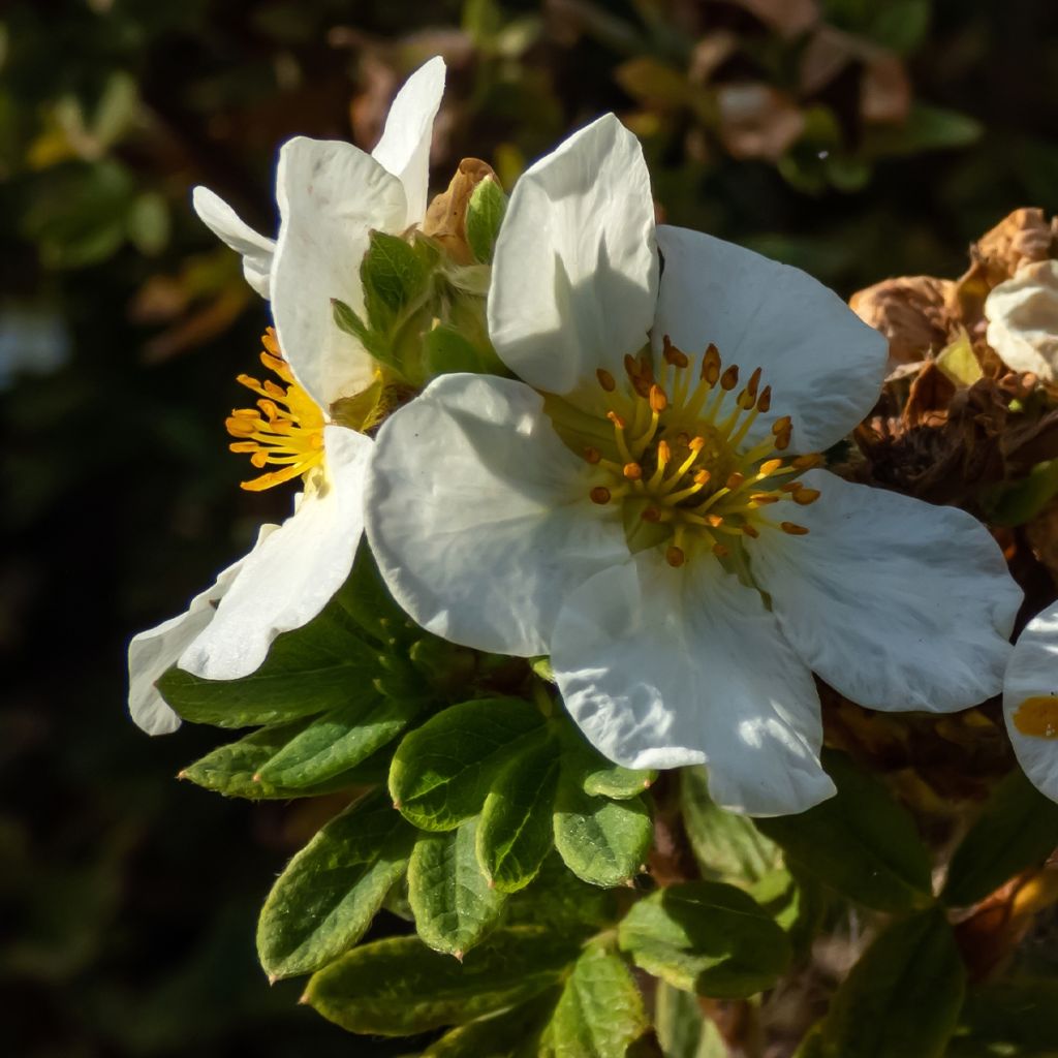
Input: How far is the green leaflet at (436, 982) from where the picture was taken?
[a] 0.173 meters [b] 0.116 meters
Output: [b]
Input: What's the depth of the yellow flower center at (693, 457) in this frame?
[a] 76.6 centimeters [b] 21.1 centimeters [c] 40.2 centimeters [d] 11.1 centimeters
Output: [d]
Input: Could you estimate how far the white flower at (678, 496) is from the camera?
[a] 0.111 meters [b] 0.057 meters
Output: [a]
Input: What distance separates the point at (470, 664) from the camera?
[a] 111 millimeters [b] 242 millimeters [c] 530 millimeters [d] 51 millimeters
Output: [a]
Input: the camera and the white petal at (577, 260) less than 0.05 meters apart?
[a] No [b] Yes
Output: [a]
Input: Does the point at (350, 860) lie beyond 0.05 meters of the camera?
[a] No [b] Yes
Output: [b]
